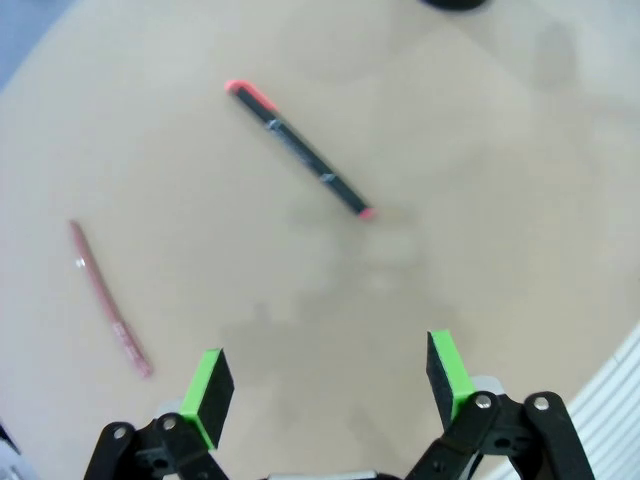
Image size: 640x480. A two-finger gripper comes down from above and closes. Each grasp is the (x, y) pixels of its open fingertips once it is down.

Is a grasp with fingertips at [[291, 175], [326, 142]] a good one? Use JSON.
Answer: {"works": true}

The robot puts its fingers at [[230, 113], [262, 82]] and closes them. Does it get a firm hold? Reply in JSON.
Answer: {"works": false, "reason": "off_balance"}

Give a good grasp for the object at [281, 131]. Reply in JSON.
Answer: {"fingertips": [[275, 160], [310, 128]]}

